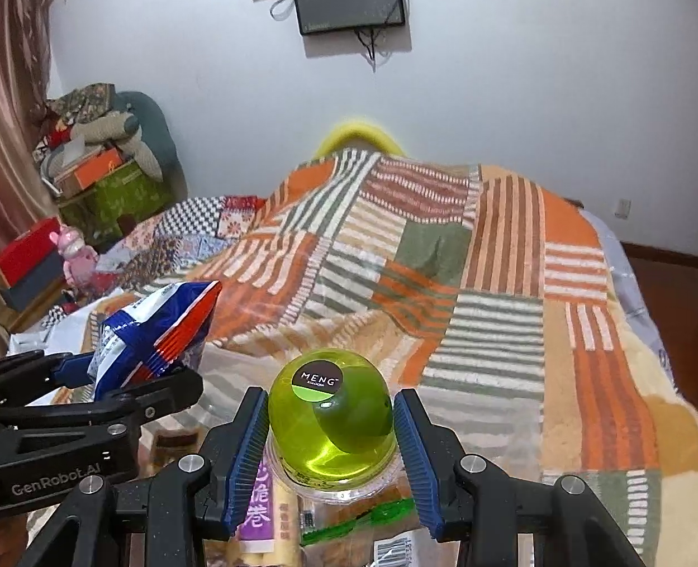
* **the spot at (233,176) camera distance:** 156 centimeters
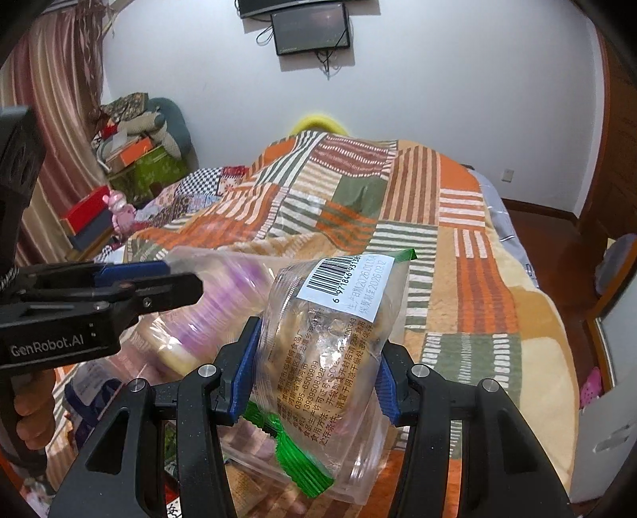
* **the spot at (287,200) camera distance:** 47 centimeters
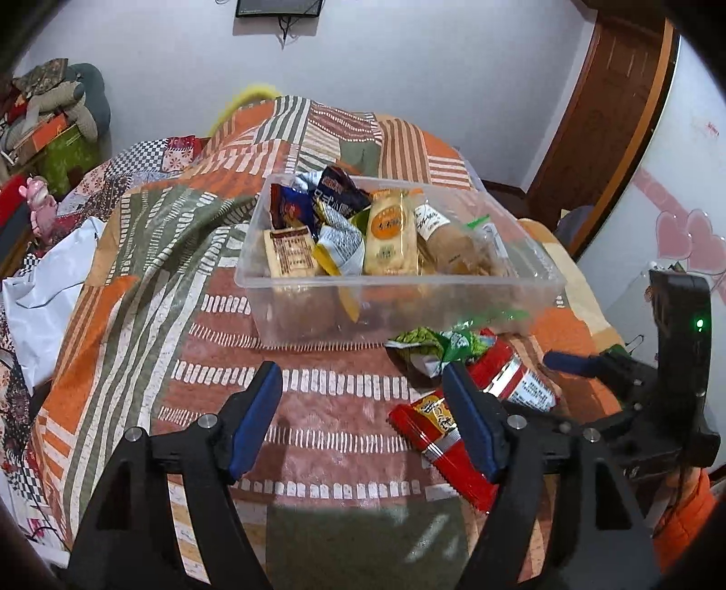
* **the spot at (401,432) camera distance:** 16 centimeters
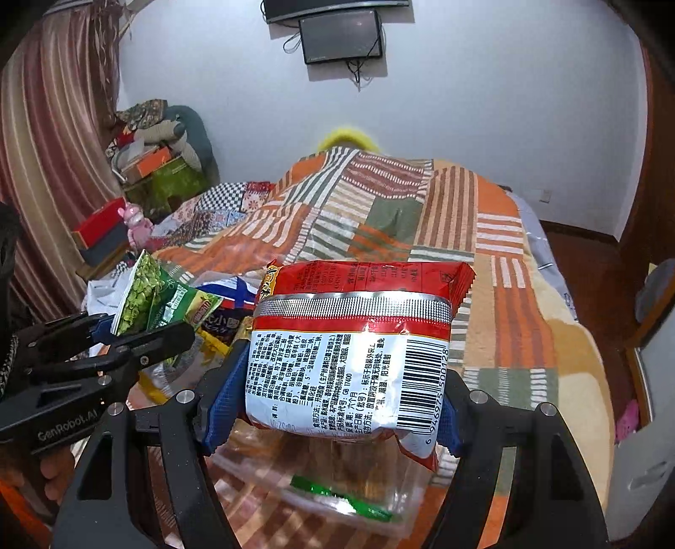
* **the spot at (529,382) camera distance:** 17 centimeters
